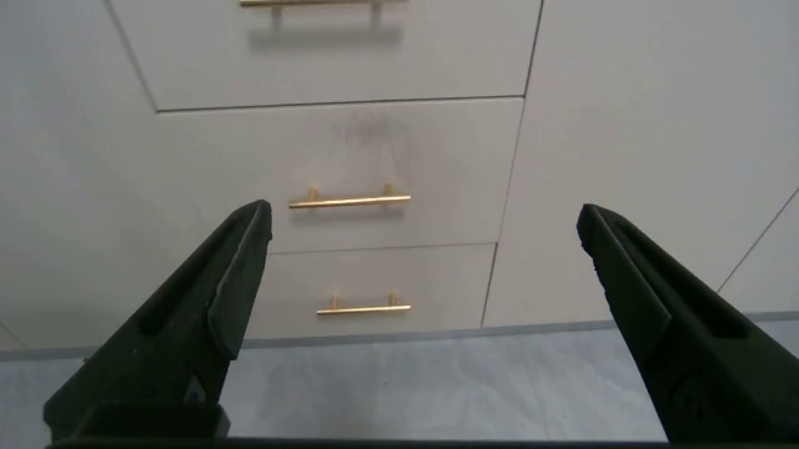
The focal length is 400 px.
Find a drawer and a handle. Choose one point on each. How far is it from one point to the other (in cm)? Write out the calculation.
Drawer: at (226, 55), depth: about 38.3 cm
Handle: at (395, 307), depth: about 61.6 cm
Offset in the image plane: about 33.1 cm
Depth offset = 61.6 - 38.3 = 23.3 cm
Total distance = sqrt(offset in the image plane^2 + depth offset^2) = sqrt(33.1^2 + 23.3^2) = 40.5 cm
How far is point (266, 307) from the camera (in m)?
0.65
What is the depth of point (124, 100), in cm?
41.1
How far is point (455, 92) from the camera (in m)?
0.41
